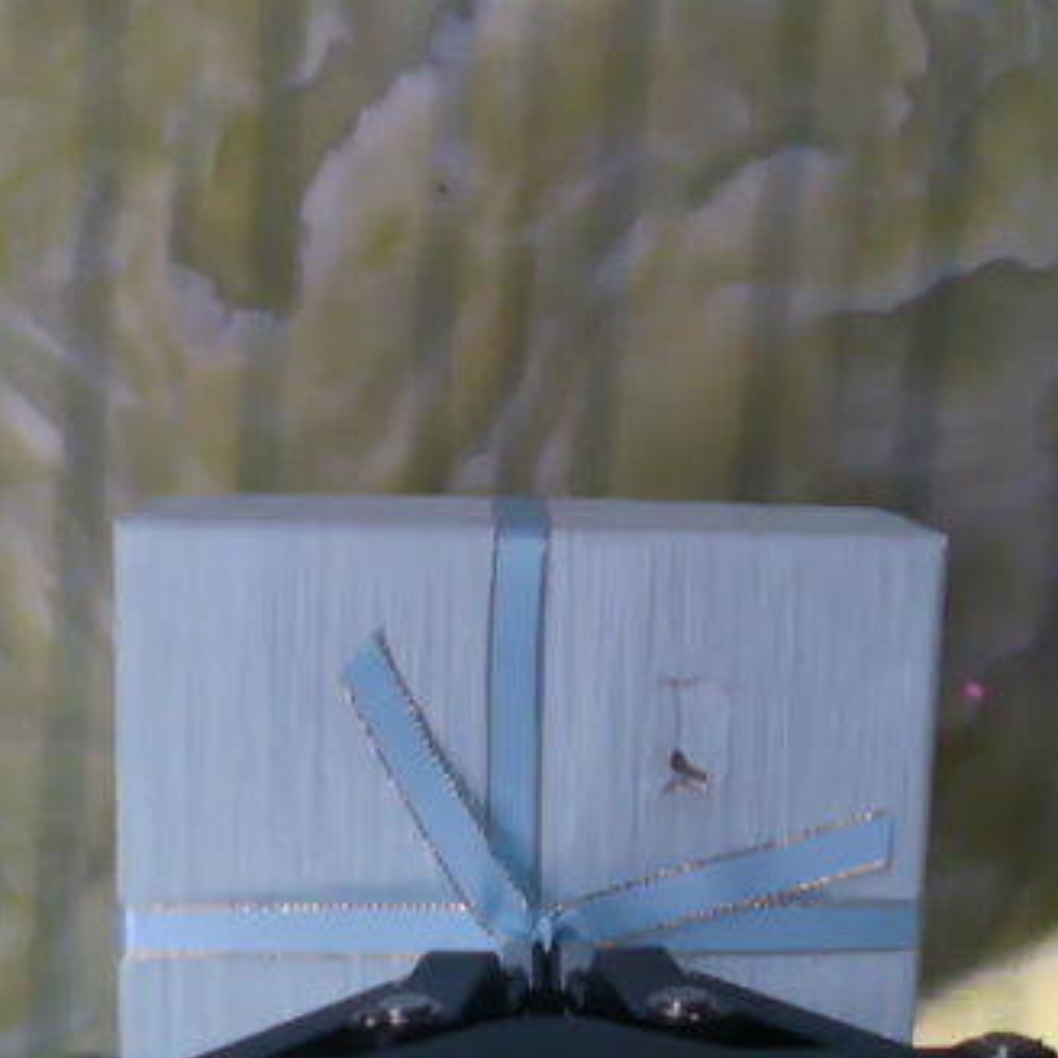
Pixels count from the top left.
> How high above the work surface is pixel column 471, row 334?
about 0 centimeters
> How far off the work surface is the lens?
about 33 centimeters
